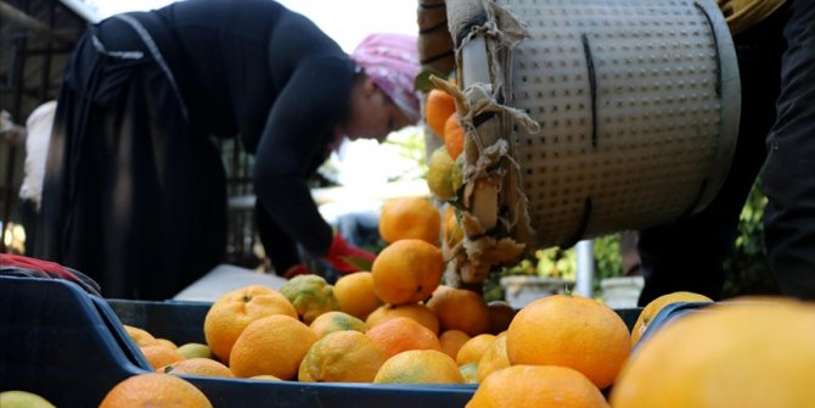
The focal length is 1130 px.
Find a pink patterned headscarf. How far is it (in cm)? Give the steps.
Pixel: (392, 67)
Edges: (374, 34), (419, 118)
Apparent size = sqrt((419 - 374)^2 + (118 - 34)^2) = 95 px
Real size: about 24.1 cm
Distance = focal length * real size / apparent size = 1130 * 24.1 / 95 = 286.7 cm
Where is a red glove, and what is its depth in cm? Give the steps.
Pixel: (346, 256)
Edges: (329, 251), (372, 261)
Apparent size = sqrt((372 - 329)^2 + (261 - 251)^2) = 44 px
Real size: about 11.2 cm
Distance = focal length * real size / apparent size = 1130 * 11.2 / 44 = 287.6 cm
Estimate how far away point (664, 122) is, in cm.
184.4
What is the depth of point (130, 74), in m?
2.60
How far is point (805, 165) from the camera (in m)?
1.70
